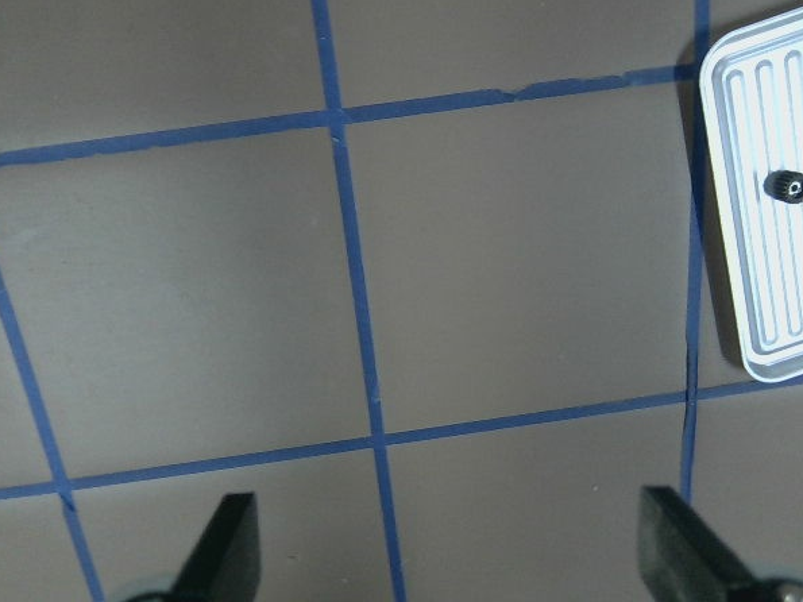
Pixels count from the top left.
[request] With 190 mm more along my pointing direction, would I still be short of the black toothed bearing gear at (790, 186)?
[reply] yes
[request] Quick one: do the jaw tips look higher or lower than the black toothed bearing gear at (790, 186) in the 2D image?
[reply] The jaw tips are lower in the 2D image.
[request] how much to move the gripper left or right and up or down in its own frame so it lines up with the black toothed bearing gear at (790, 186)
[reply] It's 9.9 in right and 3.5 in up in the gripper's frame.
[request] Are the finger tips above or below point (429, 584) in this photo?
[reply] The finger tips appear above point (429, 584) in the photo.
